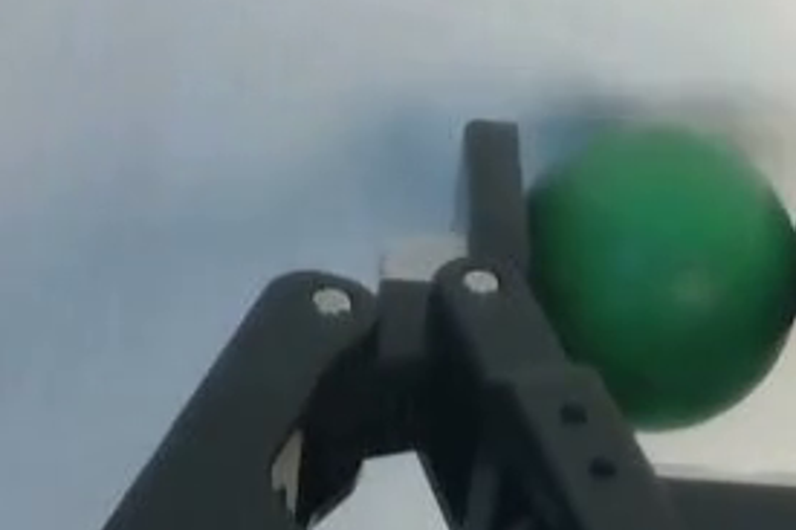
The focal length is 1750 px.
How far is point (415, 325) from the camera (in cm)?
19.9
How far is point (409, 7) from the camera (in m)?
0.264
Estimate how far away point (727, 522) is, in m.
0.155
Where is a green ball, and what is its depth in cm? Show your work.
Position in the image: (664, 238)
Endpoints: (583, 152), (754, 381)
Span in pixels = √((754 − 583)² + (381 − 152)²) = 286 px
Physical span ≈ 4.2 cm
Distance from the camera = focal length × physical span / span in pixels = 1750 × 4.2 / 286 = 25.7 cm
